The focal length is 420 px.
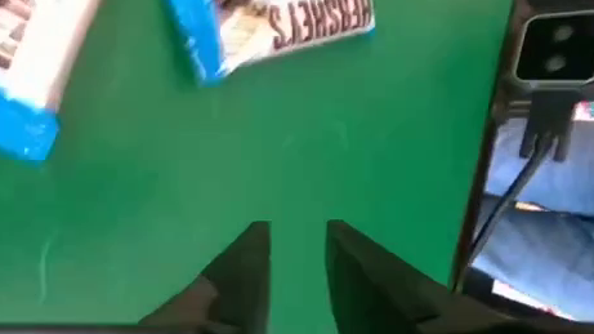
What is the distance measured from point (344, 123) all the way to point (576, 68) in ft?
0.49

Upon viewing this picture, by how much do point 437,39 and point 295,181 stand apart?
0.11m

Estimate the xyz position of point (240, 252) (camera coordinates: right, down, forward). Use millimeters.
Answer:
(-12, 17, 84)

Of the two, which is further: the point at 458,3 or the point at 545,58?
the point at 545,58

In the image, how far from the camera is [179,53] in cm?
12.3

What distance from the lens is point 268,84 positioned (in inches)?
5.80

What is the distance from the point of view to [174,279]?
0.13 meters

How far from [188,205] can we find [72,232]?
35 millimetres

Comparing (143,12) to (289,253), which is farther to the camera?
(289,253)

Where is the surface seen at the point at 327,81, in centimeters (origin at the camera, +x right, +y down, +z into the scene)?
(1.2, -3.4, 16.7)

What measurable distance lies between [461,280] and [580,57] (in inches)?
5.65

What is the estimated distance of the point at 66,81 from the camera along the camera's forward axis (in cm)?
10.1

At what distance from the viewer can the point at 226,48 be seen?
0.13 metres

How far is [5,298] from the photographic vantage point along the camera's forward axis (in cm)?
9.9

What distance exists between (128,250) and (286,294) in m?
0.07

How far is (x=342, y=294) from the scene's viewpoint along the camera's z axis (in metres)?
0.09

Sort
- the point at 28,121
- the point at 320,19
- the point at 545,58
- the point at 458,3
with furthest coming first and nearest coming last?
the point at 545,58
the point at 458,3
the point at 320,19
the point at 28,121

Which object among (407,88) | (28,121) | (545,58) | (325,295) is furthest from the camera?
(545,58)

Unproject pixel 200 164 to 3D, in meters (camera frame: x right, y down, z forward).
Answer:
(-0.031, -0.001, 0.133)

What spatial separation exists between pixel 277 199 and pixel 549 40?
7.77 inches

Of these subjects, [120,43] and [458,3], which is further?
[458,3]

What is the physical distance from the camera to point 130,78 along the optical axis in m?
0.11

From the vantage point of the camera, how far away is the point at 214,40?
12.4cm
